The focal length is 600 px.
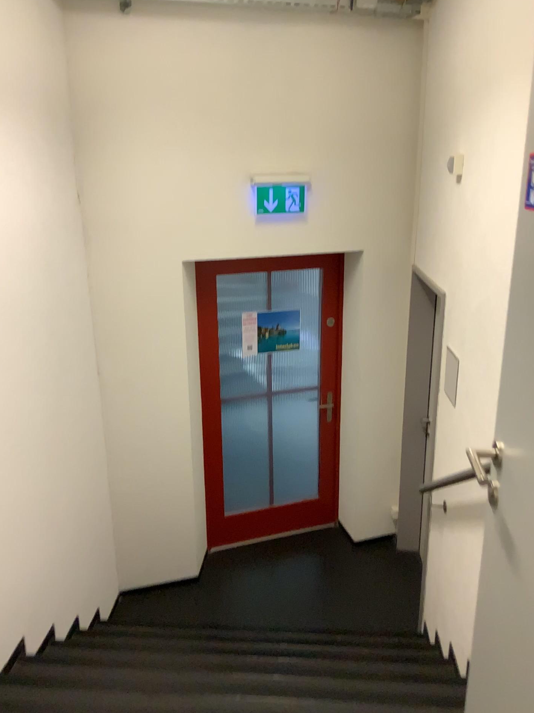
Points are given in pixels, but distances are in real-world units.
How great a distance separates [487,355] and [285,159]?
1.90m

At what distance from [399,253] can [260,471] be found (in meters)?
1.80

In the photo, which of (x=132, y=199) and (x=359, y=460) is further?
(x=359, y=460)

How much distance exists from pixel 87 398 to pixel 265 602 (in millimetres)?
1680

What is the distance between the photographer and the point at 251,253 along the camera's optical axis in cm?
350

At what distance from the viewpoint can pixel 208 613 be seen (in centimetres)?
359

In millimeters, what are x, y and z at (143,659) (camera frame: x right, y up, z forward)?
(-501, -1231, 2460)

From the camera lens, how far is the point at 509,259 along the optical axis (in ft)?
4.63

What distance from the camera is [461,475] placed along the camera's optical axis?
256 cm

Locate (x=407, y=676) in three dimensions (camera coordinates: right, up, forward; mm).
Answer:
(552, -1254, 2371)

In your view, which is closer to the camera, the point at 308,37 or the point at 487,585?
the point at 487,585

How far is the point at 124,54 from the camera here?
3.01 meters

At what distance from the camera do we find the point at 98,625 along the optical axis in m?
3.26

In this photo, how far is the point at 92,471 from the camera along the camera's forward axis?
3.37 meters

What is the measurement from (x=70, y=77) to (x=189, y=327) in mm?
1530

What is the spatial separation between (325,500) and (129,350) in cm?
196

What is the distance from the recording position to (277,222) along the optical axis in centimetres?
351

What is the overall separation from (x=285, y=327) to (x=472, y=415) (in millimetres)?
1939

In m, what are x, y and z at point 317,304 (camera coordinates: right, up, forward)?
(0.35, 0.36, 4.20)

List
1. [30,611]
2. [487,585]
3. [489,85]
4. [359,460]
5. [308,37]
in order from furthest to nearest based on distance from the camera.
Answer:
1. [359,460]
2. [308,37]
3. [30,611]
4. [489,85]
5. [487,585]

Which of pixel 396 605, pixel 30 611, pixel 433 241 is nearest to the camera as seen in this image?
pixel 30 611

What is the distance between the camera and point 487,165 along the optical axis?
209cm
